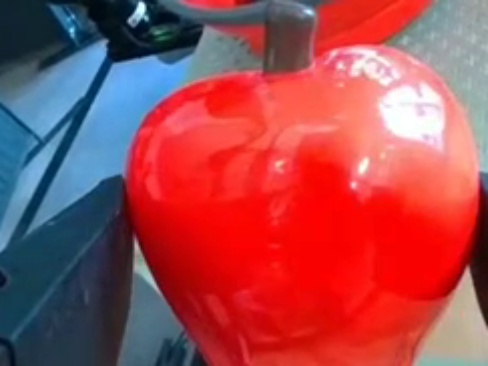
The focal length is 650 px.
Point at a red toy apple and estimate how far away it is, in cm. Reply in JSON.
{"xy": [304, 179], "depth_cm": 8.4}
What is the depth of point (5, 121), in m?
2.381
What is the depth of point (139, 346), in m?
0.483
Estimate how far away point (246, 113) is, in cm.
9.0
